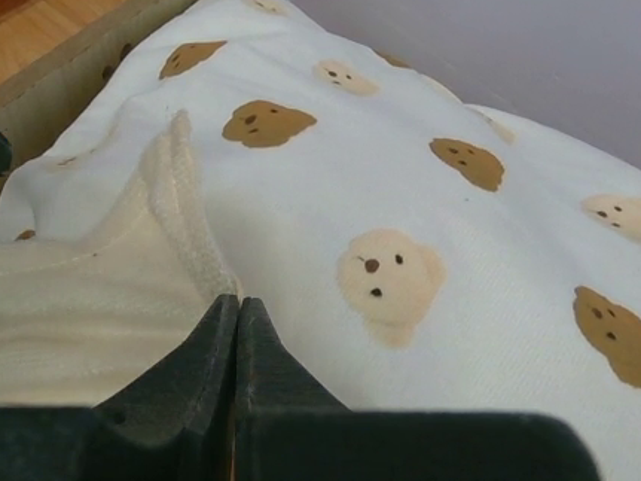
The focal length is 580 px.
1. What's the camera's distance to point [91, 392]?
About 0.163 m.
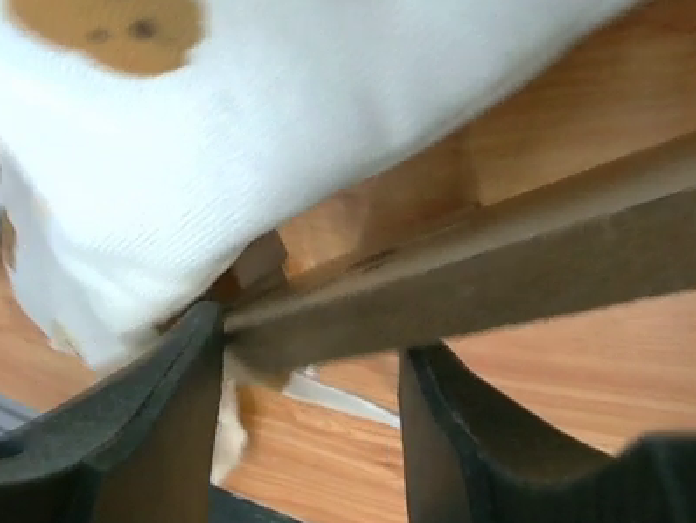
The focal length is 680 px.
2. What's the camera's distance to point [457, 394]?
About 0.097 m.
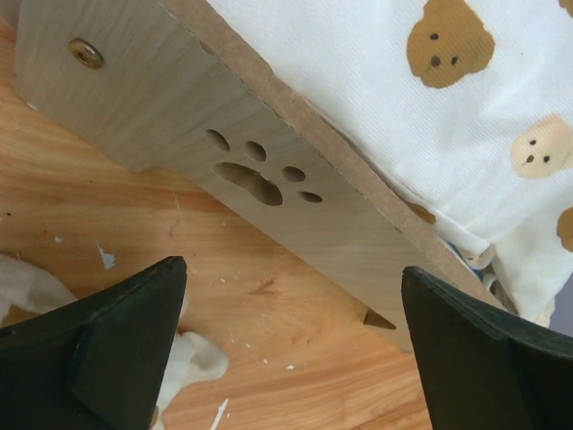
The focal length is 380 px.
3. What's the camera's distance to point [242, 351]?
About 0.282 m.
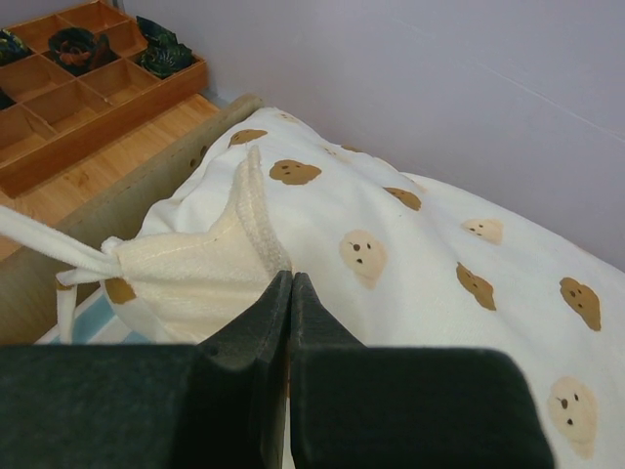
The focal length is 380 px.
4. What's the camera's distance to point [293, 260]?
About 0.215 m.
